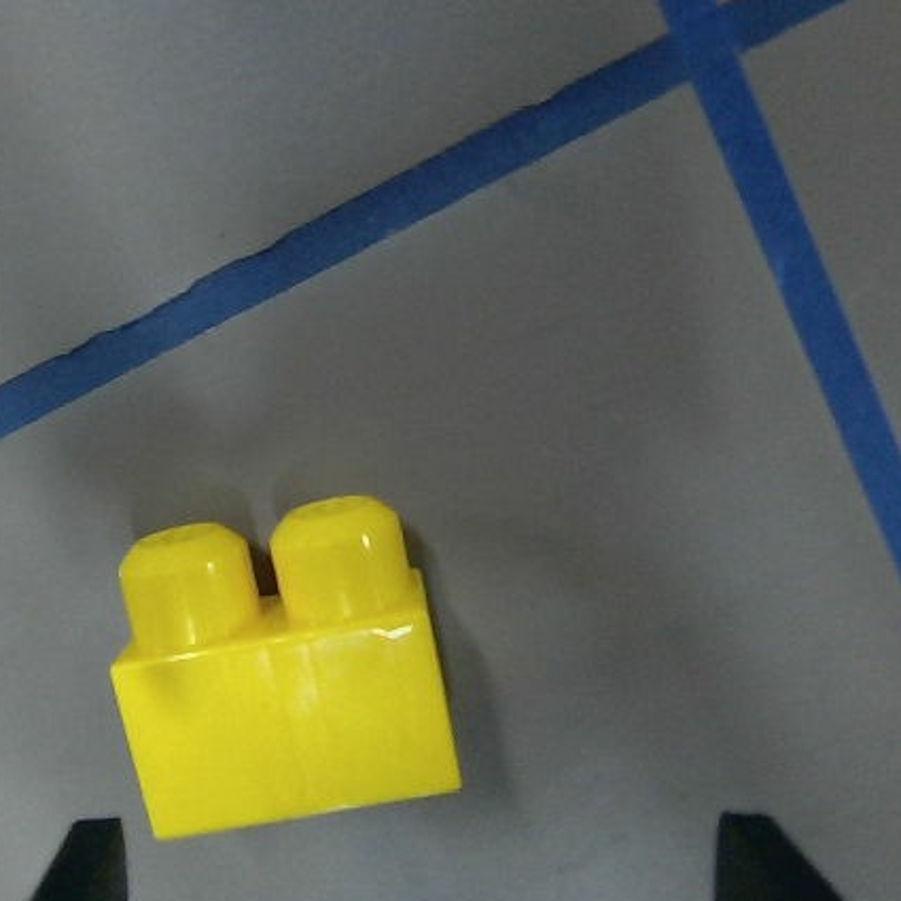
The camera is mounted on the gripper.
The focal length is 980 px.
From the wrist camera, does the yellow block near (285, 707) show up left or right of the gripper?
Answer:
Left.
